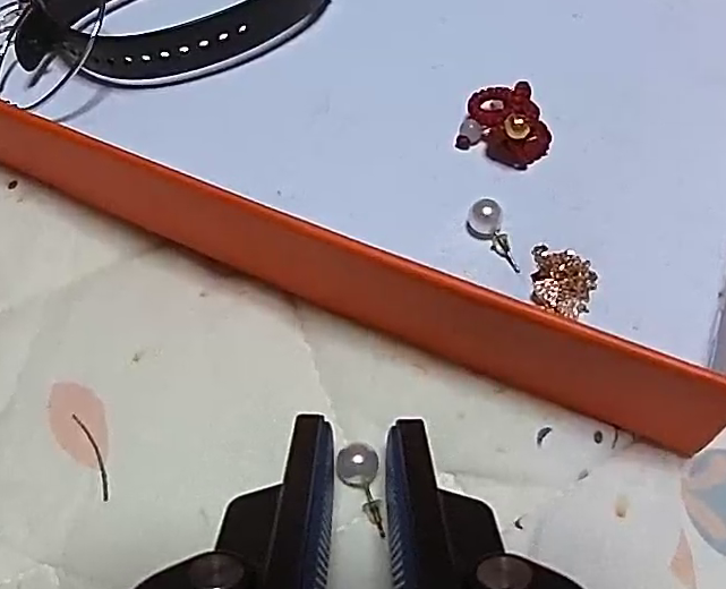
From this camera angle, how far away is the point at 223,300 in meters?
0.149

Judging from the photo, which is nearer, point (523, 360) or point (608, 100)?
point (523, 360)

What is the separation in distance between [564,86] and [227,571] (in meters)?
0.154

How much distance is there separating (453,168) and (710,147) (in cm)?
7.2

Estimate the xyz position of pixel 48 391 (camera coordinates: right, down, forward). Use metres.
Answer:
(-0.067, 0.021, 0.137)

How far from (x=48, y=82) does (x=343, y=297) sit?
0.423 feet

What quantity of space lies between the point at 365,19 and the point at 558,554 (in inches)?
6.27

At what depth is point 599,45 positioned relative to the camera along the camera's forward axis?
190 millimetres

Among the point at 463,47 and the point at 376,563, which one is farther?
the point at 463,47

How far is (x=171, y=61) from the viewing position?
18.0cm

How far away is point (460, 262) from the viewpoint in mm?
150

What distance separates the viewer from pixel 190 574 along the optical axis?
7.9cm

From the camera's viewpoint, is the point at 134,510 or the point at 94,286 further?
the point at 94,286

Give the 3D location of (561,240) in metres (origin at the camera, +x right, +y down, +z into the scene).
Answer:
(0.045, -0.012, 0.152)

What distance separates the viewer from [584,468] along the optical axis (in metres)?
0.123

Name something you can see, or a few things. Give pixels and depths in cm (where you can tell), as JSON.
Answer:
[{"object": "orange tray", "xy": [238, 230], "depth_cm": 13.3}, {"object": "cream quilt", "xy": [125, 355], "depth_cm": 14.2}, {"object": "red knot charm", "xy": [510, 126], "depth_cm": 15.8}, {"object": "pearl earring", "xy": [357, 468], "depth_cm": 12.6}, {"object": "black wristband", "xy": [193, 3]}]

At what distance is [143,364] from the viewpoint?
0.460 ft

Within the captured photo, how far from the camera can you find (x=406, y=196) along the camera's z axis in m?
0.161
